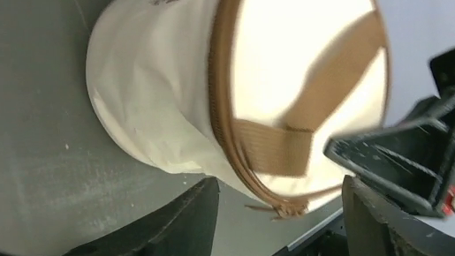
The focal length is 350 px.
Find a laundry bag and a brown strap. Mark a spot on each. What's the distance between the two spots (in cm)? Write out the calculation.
Laundry bag: at (228, 79), depth ≈ 15.2 cm
Brown strap: at (275, 150), depth ≈ 18.0 cm
Gap in the image plane ≈ 3.8 cm
Depth gap = 18.0 − 15.2 = 2.8 cm
Distance = √(gap in the image plane² + depth gap²) = √(3.8² + 2.8²) = 4.7 cm
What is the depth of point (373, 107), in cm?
26.0
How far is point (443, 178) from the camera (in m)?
0.237
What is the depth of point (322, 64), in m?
0.207
